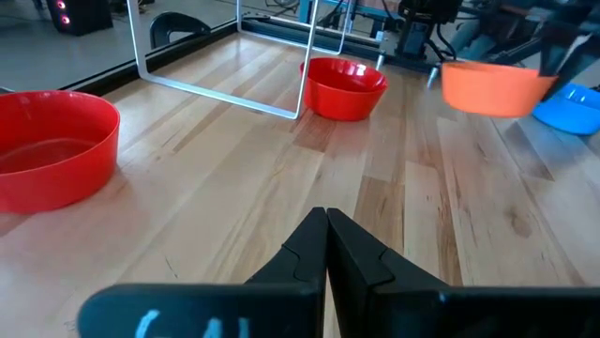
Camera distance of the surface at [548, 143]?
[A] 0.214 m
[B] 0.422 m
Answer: [B] 0.422 m
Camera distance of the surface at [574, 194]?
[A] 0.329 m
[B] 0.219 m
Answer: [A] 0.329 m
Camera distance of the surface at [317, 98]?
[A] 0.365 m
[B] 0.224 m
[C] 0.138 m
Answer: [A] 0.365 m
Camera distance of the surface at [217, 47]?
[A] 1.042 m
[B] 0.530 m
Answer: [B] 0.530 m
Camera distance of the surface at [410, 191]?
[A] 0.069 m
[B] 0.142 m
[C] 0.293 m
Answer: [C] 0.293 m
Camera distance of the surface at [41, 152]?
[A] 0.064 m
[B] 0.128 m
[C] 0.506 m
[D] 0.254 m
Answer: [D] 0.254 m
